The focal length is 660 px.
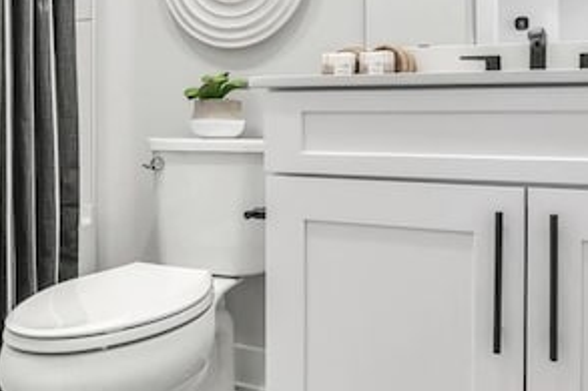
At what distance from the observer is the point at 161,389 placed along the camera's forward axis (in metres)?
1.35

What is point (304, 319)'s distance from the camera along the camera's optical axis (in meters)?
1.24

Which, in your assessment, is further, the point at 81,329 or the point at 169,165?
the point at 169,165

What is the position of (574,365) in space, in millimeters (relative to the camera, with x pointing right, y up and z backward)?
(428, -255, -1035)

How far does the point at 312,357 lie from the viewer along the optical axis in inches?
48.8

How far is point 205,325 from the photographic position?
1.47 metres

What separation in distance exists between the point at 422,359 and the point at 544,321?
0.70 ft

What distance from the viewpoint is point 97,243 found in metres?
2.13

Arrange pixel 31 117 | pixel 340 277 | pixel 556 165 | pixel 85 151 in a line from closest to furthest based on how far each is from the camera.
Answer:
pixel 556 165, pixel 340 277, pixel 31 117, pixel 85 151

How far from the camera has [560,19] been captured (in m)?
1.50

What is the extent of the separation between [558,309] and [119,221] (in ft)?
4.80

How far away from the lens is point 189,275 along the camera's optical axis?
1.57 meters

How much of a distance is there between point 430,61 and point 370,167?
602mm

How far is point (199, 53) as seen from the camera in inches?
78.4

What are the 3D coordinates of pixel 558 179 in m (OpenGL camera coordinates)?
(0.41, 0.03, -1.02)

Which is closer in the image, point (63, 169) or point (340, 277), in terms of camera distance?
point (340, 277)

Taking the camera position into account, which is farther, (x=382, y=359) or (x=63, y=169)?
(x=63, y=169)

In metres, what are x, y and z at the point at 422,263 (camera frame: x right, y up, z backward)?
(0.22, -0.11, -1.13)

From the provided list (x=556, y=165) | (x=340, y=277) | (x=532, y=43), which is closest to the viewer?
(x=556, y=165)

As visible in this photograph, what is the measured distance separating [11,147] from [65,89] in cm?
22

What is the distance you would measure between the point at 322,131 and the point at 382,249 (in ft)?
0.77

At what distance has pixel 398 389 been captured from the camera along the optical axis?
1168 millimetres

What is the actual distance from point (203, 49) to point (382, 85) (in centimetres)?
99
